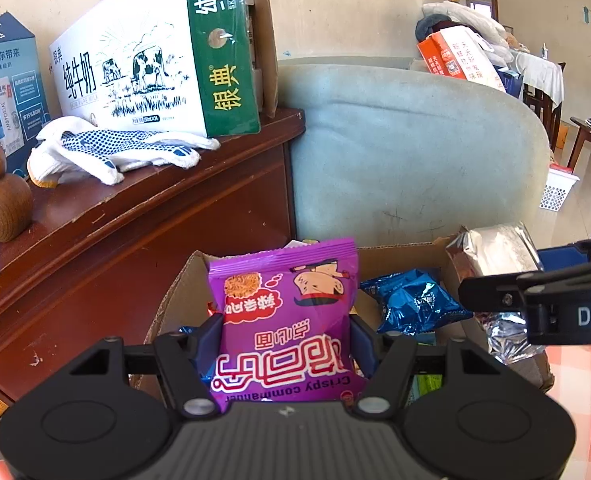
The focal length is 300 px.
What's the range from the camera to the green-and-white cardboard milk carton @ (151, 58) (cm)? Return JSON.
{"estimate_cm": 23.2}
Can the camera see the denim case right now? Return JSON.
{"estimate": false}
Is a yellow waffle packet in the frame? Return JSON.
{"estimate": false}
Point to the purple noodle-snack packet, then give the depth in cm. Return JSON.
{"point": [285, 321], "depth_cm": 13.2}
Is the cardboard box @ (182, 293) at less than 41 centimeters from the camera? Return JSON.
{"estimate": true}
